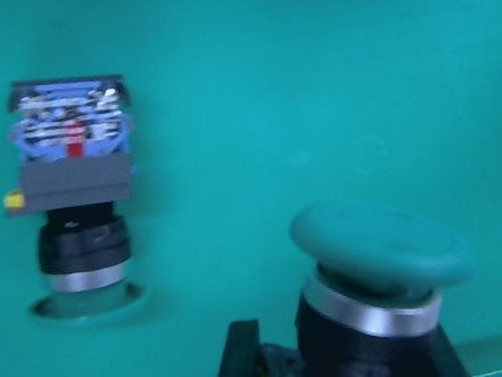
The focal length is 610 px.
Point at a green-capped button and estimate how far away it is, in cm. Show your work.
Position in the image: (395, 252)
Edges: (293, 225), (470, 276)
Span in pixels = √((470 - 293)² + (276 - 225)²) = 184 px
Physical span ≈ 4.1 cm
Depth = focal length × physical span / span in pixels = 610 × 4.1 / 184 = 13.6 cm
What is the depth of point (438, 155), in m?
0.266
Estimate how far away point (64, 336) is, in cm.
22.5
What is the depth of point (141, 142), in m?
0.226
